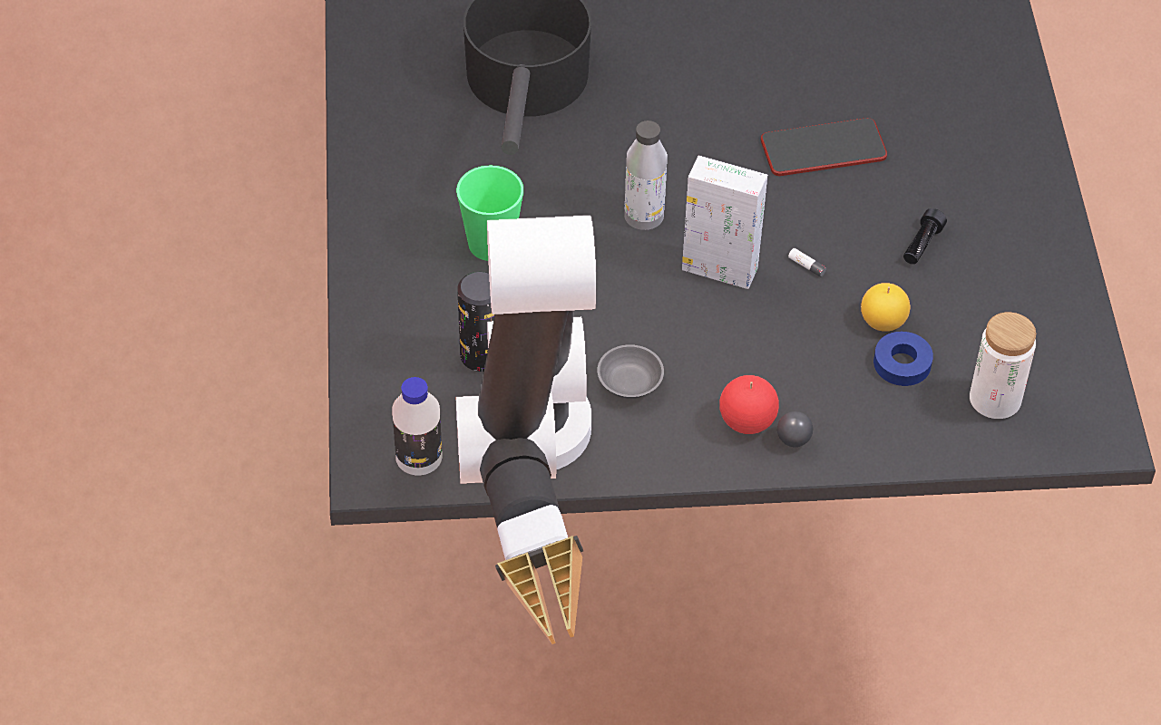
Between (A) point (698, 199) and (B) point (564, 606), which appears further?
(A) point (698, 199)

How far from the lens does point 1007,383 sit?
2923 millimetres

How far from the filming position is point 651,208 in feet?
10.296

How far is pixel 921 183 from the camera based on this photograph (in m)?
3.225

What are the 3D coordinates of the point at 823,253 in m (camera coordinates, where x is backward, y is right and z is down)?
(-3.147, 0.310, -0.140)

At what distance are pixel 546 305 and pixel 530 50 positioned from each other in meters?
0.865

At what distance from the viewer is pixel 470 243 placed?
10.242 feet

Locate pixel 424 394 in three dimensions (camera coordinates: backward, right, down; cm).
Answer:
(-282.9, -17.9, 3.7)

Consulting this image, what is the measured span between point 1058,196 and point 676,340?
1.843 feet

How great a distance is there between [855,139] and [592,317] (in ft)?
1.519

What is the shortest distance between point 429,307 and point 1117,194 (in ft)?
5.599

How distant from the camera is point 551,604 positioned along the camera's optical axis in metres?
3.786

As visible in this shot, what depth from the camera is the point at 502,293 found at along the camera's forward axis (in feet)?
8.406

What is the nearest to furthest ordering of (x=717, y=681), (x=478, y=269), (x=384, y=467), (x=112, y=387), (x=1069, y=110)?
(x=384, y=467) → (x=478, y=269) → (x=717, y=681) → (x=112, y=387) → (x=1069, y=110)

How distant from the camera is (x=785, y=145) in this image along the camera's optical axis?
10.673ft

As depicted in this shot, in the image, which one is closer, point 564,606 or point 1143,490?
point 564,606

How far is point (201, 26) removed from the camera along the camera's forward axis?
4.571 m

